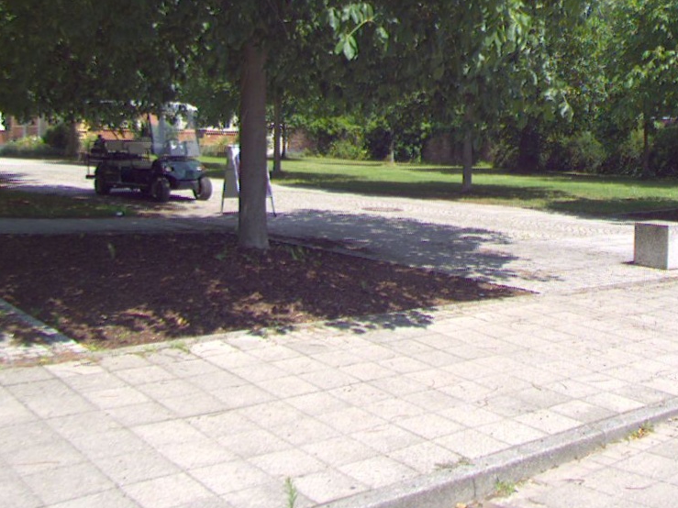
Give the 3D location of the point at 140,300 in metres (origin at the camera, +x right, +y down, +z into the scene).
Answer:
(-1.54, 0.34, 7.34)

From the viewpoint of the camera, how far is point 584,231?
13.6 m

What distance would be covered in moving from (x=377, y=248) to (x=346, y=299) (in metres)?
3.15

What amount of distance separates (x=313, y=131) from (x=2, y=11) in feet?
161

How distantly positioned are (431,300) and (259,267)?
1.69 meters

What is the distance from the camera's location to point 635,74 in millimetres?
18409

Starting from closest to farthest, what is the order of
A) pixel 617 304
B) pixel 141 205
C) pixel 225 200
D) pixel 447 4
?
pixel 447 4
pixel 617 304
pixel 141 205
pixel 225 200

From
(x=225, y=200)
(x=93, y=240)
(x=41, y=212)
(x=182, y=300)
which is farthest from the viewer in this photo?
(x=225, y=200)

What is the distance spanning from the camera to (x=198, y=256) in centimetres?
888

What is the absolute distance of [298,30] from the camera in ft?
25.1

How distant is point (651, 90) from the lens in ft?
51.8

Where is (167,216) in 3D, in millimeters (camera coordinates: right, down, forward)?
(-2609, -567, 14218)

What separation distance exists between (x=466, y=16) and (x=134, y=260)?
13.6ft

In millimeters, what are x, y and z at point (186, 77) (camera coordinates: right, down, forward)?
(-1757, -1973, 10555)

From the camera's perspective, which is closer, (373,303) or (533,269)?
(373,303)

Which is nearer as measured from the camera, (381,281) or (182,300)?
(182,300)

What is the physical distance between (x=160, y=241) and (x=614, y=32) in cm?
1401

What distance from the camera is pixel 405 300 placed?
783 cm

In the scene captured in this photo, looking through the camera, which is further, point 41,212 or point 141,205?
point 141,205

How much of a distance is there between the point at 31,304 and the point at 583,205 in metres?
13.9

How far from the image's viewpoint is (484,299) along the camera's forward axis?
768 cm

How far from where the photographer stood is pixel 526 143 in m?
36.2

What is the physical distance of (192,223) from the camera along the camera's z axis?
12952 mm
